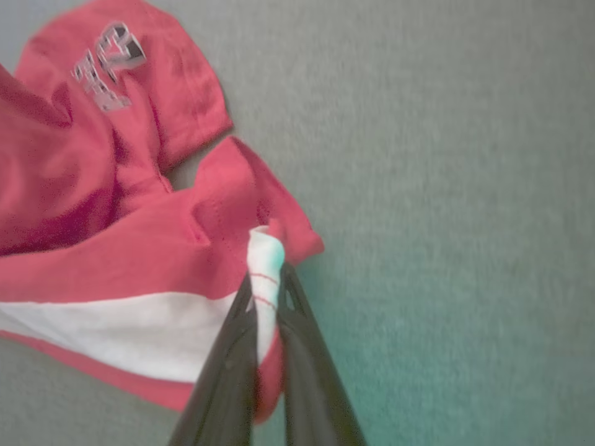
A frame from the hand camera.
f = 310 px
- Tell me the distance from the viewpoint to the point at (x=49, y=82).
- 17.2 cm
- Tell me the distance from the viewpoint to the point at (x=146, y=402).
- 13.8 cm
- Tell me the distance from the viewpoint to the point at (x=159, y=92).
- 17.6 cm
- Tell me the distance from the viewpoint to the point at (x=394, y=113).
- 16.1 cm
